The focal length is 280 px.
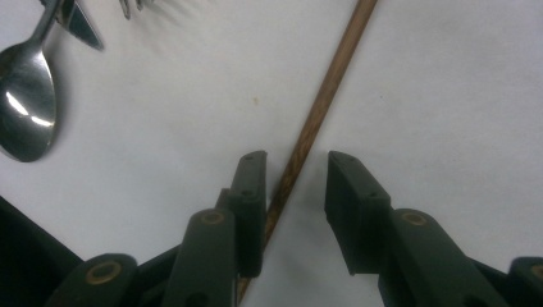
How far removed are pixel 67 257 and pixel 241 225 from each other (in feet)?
0.365

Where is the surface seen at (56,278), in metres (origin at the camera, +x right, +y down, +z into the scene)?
(-0.103, 0.060, 0.132)

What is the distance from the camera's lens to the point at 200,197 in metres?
0.120

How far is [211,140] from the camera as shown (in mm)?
117

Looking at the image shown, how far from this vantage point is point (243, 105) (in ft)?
0.373

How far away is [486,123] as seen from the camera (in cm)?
10.3

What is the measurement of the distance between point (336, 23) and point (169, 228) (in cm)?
11.0

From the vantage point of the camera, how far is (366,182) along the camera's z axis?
0.075 m

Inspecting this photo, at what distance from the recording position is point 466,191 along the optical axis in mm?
106

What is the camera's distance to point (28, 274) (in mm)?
134

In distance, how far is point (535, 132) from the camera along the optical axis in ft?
0.333

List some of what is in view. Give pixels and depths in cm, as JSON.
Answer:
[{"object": "brown chopstick", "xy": [313, 122], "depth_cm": 11.1}, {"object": "spoon", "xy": [30, 105], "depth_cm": 12.4}]

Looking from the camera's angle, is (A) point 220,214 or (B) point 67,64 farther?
(B) point 67,64

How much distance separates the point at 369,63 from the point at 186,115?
76mm

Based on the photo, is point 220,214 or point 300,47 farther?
point 300,47

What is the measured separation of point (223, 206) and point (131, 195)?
0.067 metres

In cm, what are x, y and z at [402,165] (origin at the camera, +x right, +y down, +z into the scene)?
(5.1, 0.5, 10.8)

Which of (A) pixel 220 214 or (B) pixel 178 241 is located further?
(B) pixel 178 241
